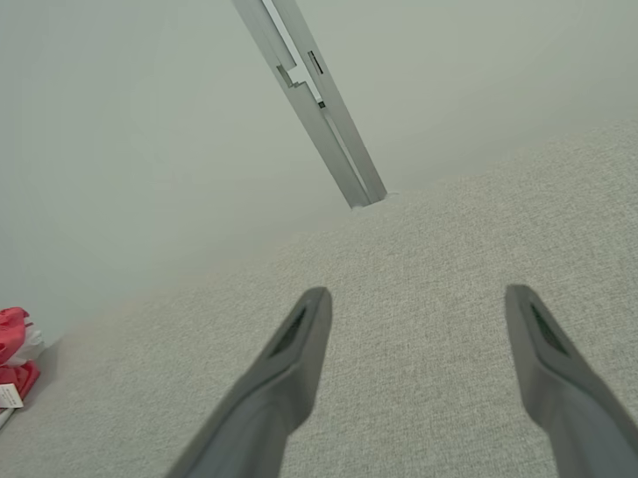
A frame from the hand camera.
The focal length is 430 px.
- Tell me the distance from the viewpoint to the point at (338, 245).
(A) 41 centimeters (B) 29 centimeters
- A
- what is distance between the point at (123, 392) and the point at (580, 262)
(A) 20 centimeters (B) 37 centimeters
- B
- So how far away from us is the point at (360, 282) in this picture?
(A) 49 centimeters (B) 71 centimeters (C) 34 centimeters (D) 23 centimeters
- C
